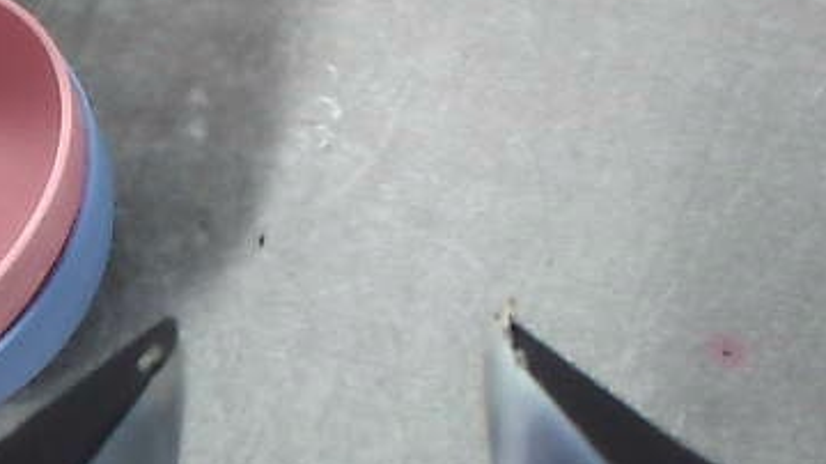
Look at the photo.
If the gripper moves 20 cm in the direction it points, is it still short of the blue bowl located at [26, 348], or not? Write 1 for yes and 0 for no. 0
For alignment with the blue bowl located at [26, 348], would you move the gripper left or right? left
